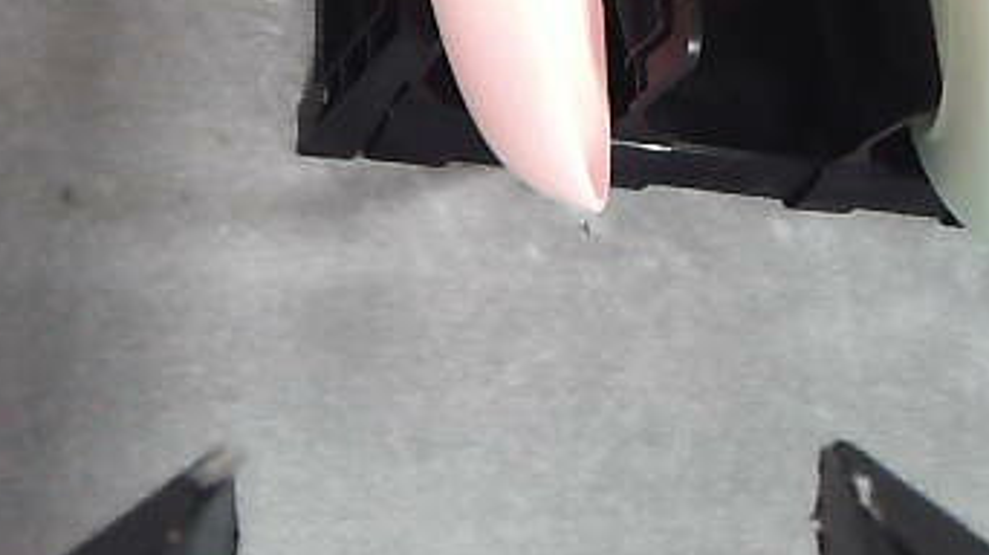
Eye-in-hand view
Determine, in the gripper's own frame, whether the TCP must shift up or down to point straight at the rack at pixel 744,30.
The gripper should go down.
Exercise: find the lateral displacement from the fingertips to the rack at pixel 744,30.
Should be 6.9 cm right.
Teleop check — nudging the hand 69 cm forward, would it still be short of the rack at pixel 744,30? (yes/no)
No.
